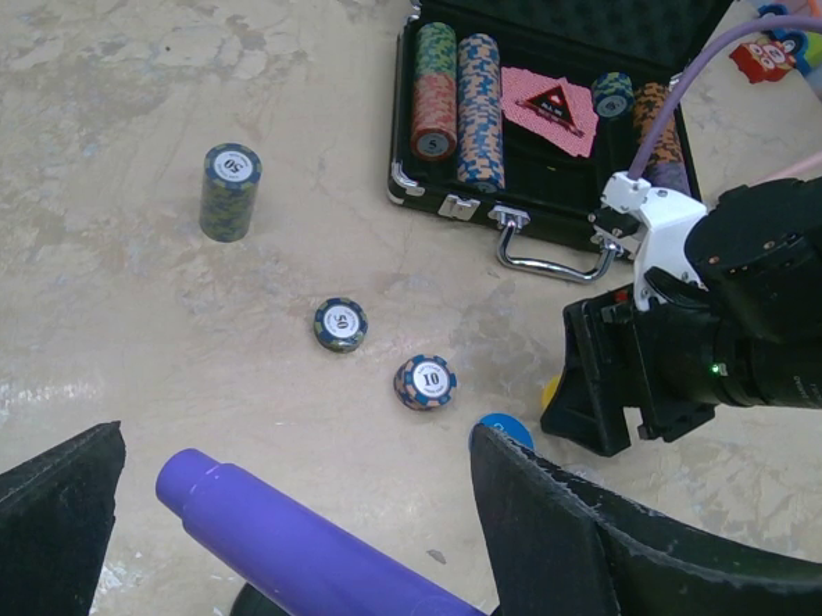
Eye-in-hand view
fingertips → the silver handle (mm):
398
